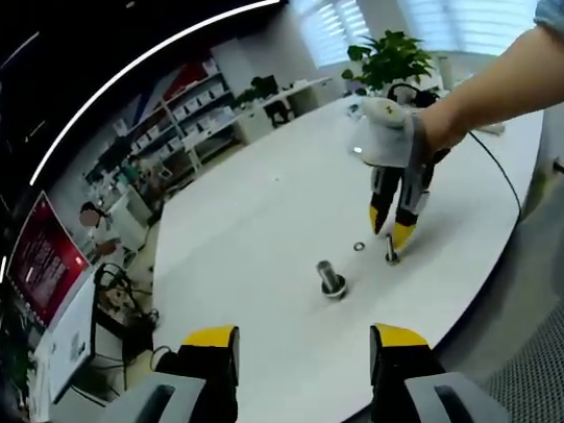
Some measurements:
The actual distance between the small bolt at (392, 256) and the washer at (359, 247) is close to 0.067 metres.
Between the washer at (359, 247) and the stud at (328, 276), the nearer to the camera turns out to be the stud.
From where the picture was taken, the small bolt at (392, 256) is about 0.300 metres away.
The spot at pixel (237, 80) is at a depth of 4.958 metres.
